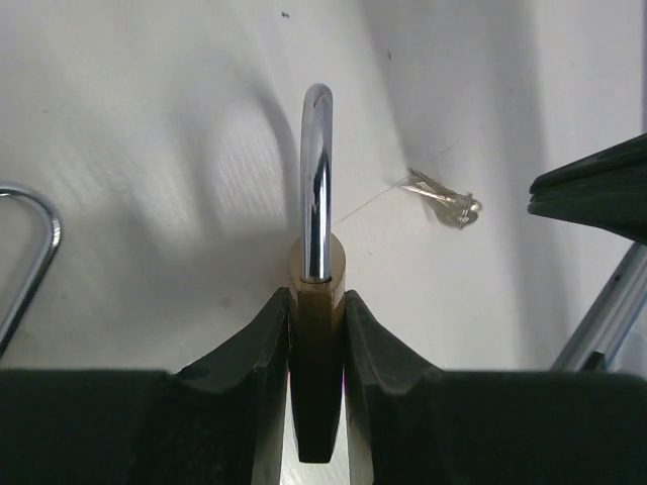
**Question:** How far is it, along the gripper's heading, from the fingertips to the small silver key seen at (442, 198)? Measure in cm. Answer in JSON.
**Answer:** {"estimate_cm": 7.5}

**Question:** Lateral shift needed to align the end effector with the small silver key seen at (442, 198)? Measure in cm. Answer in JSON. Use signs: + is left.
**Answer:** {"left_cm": -6.7}

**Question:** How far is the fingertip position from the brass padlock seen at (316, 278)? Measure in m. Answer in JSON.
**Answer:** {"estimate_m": 0.055}

